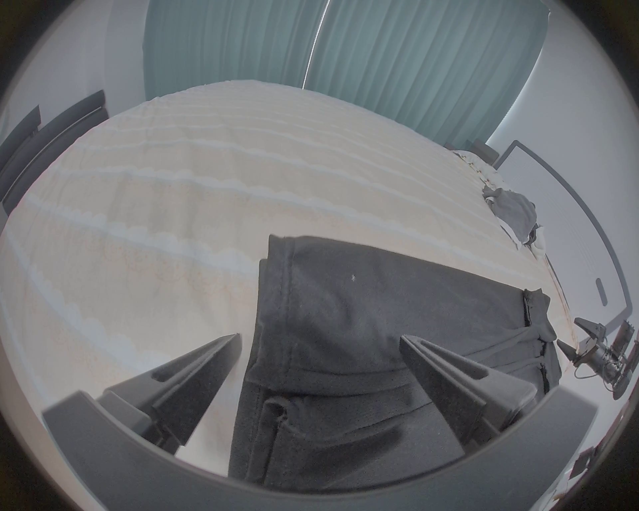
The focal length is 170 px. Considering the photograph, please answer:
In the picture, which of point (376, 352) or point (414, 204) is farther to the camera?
point (414, 204)

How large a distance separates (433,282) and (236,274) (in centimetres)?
16.3

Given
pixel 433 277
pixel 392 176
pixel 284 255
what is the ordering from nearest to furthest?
pixel 284 255
pixel 433 277
pixel 392 176

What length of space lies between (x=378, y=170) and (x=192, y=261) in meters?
0.28

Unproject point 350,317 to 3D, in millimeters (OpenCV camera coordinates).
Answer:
(20, 38, 102)

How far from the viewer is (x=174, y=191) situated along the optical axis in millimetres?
126

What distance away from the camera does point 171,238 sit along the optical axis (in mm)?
103

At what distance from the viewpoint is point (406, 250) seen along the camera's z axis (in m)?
0.16

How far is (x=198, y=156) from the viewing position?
0.16 metres

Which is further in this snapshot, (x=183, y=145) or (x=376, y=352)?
(x=183, y=145)

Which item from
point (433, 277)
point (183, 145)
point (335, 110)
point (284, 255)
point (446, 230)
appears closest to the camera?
point (284, 255)

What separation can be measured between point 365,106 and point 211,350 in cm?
165.6

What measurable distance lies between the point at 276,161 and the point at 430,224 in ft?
0.71

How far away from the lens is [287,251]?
0.12 meters

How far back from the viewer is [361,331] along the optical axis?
0.10 m

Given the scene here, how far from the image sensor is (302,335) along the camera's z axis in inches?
3.41

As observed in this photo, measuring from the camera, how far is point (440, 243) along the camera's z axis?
19.0 cm

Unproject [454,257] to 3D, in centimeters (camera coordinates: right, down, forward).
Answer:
(17.3, 0.2, 18.5)

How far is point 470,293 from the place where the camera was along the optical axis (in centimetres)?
14.6

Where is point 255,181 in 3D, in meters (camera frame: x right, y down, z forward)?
(-0.063, -0.074, 0.159)

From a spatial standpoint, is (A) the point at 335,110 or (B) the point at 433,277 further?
(A) the point at 335,110

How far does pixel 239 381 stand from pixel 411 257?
0.16 metres

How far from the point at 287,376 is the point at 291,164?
0.687 ft
